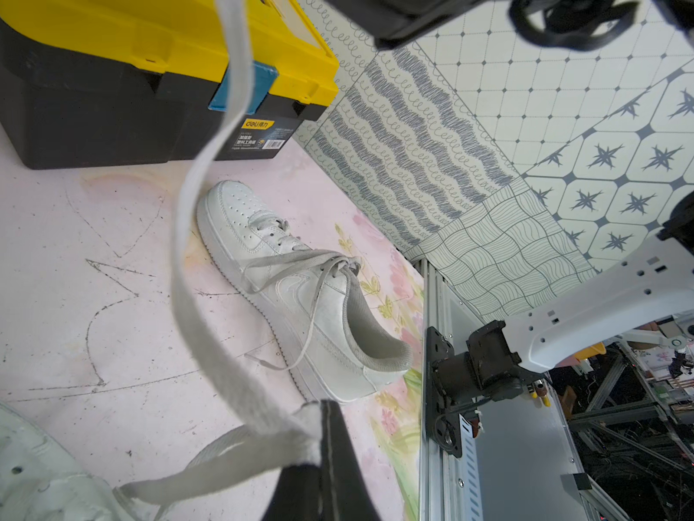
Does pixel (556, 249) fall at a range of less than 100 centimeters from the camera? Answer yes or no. yes
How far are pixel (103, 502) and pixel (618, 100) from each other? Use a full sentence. Pixel (103, 502) and pixel (618, 100) sit about 771 millimeters from each other.
